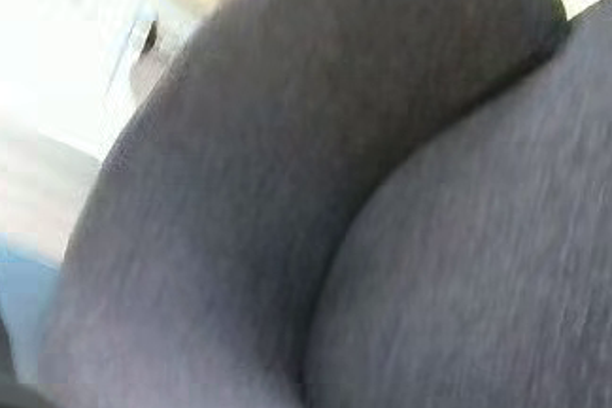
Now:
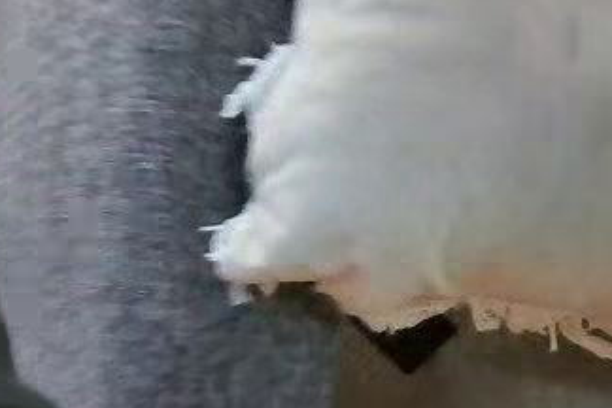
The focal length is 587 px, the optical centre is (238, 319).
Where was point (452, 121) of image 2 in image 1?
out of view
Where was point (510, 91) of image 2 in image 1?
out of view
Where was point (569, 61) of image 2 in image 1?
out of view
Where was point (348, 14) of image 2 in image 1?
out of view
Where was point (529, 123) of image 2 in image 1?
out of view
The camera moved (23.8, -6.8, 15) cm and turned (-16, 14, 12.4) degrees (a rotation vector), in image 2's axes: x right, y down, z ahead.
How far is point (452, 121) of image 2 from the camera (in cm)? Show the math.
In image 1: out of view, so can't triangulate
Depth by eye ≈ 24.2 cm
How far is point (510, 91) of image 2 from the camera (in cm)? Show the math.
In image 1: out of view, so can't triangulate
Depth by eye ≈ 23.7 cm
